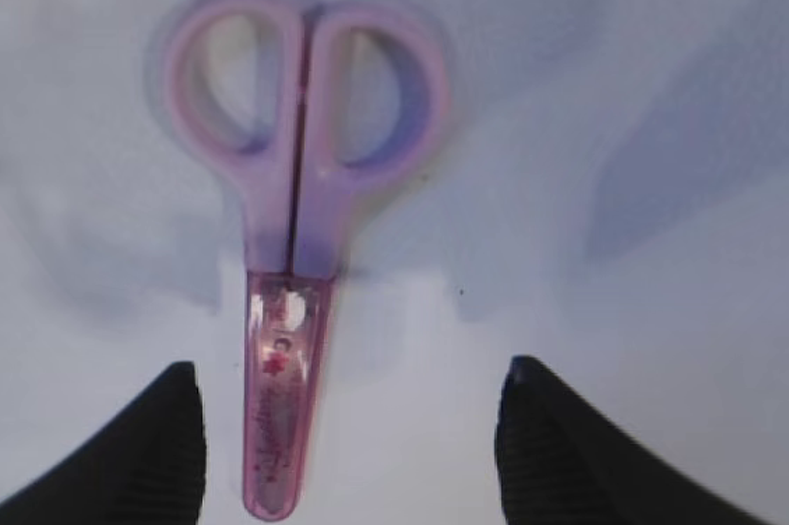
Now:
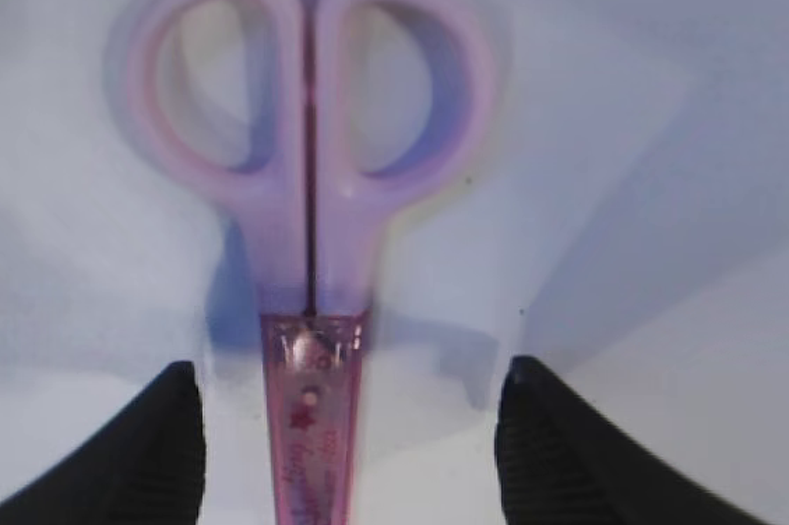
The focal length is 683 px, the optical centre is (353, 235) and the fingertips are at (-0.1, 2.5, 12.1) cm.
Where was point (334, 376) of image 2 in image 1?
[302, 330]
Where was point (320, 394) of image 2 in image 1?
[289, 345]
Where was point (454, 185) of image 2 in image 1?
[413, 179]
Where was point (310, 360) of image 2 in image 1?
[284, 315]
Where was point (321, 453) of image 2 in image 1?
[287, 397]
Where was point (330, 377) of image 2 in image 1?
[299, 331]
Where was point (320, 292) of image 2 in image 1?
[297, 257]
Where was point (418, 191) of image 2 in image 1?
[382, 180]
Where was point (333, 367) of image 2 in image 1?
[302, 322]
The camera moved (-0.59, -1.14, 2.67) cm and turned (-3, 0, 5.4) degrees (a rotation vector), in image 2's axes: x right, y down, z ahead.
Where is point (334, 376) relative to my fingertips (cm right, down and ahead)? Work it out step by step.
Same point in image 1: (302, 330)
Lens distortion: small
With the camera's turn undone = (302, 330) rotated by (3, 0, -5.4) degrees = (310, 298)
Disparity in y = 298 - 376 = -78 px
Pixels from centre = 298 - 235 = 63 px
Depth = (focal length · move down - pixels from centre · move ahead) / disparity = (683 · (-1.14) - 63 · 2.67) / (-78) = (-778.62 - 168.21) / (-78) = -946.83 / (-78) = 12.1 cm
Right of the camera = (x - centre x) · depth / focal length = (334 - 353) · 12.1 / 683 = -0.3 cm
Down from the camera = (y - centre y) · depth / focal length = (376 - 235) · 12.1 / 683 = 2.5 cm
From the fingertips = (right, down, depth) - fingertips = (-0.3, 2.5, 12.1) - (-0.1, 2.5, 12.1) = (-0.2, 0.0, 0.0) cm
Between the fingers? yes
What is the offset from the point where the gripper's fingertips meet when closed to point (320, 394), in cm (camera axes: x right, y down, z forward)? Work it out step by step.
Same point in image 1: (289, 345)
Lens distortion: small
With the camera's turn undone = (289, 345) rotated by (3, 0, -5.4) degrees = (298, 314)
Disparity in y = 314 - 394 = -80 px
Pixels from centre = 314 - 235 = 79 px
Depth = (focal length · move down - pixels from centre · move ahead) / disparity = (683 · (-1.14) - 79 · 2.67) / (-80) = (-778.62 - 210.93) / (-80) = -989.55 / (-80) = 12.4 cm
Right of the camera = (x - centre x) · depth / focal length = (320 - 353) · 12.4 / 683 = -0.6 cm
Down from the camera = (y - centre y) · depth / focal length = (394 - 235) · 12.4 / 683 = 2.9 cm
From the fingertips = (right, down, depth) - fingertips = (-0.6, 2.9, 12.4) - (-0.1, 2.5, 12.1) = (-0.5, 0.4, 0.3) cm
Between the fingers? yes
